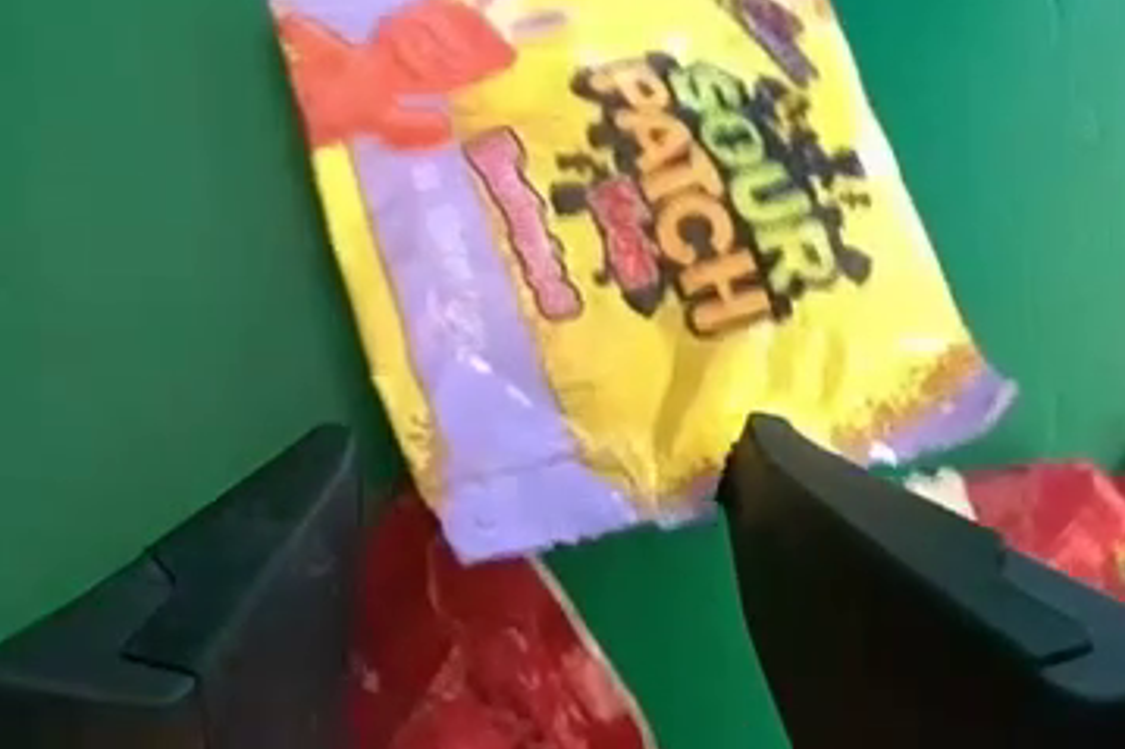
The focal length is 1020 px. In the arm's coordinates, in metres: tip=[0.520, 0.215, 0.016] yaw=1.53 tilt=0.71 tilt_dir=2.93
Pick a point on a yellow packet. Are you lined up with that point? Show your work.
Yellow packet: pixel (647, 224)
Spot straight below the gripper: (559, 462)
Offset right in the picture ≈ 0.011 m
Offset up in the picture ≈ 0.028 m
Picture right, in the arm's axes = (cos(yaw), sin(yaw)) = (cos(1.53), sin(1.53)) = (0.041, 0.999)
Picture up, in the arm's axes = (-sin(yaw), cos(yaw)) = (-0.999, 0.041)
Move = offset right × picture right + offset up × picture up = 0.011 × (0.041, 0.999) + 0.028 × (-0.999, 0.041) = (-0.028, 0.012) m
Target = tip + move = (0.520, 0.215) + (-0.028, 0.012) = (0.492, 0.227) m
Distance to move = √((-0.028)² + 0.012²) = 0.030 m
Lined up (within 0.02 m)? 0.030 ≥ 0.02, so no
